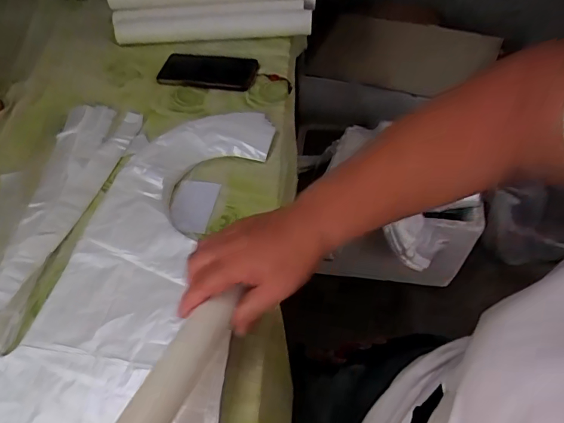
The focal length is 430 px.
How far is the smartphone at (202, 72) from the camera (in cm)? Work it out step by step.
Edge pixels: (162, 67), (256, 75)
Actual span parallel to the image plane ≈ 16.5 cm
Span in pixels = √((256 − 162)² + (75 − 67)²) = 94 px
Depth = focal length × actual span ÷ span in pixels = 430 × 16.5 ÷ 94 = 75.5 cm
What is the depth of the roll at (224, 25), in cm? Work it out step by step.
Edge pixels: (114, 34), (311, 22)
Actual span parallel to the image plane ≈ 35.9 cm
Span in pixels = √((311 − 114)² + (34 − 22)²) = 197 px
Depth = focal length × actual span ÷ span in pixels = 430 × 35.9 ÷ 197 = 78.4 cm
